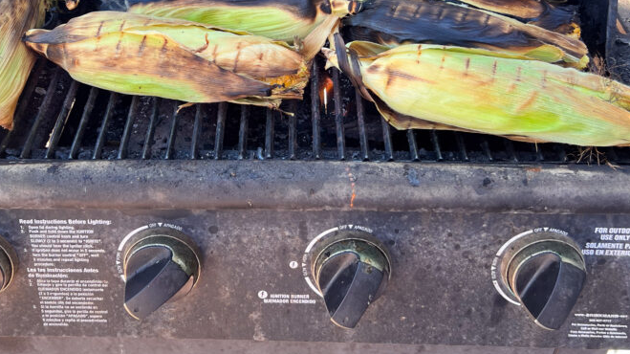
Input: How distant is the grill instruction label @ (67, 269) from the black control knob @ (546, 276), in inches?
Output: 15
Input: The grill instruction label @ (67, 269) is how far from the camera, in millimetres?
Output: 725
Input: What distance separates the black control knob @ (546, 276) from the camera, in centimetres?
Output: 68
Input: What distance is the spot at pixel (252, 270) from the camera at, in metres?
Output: 0.72
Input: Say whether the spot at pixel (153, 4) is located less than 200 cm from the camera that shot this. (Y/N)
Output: Y
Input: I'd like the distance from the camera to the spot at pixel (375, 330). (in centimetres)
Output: 74
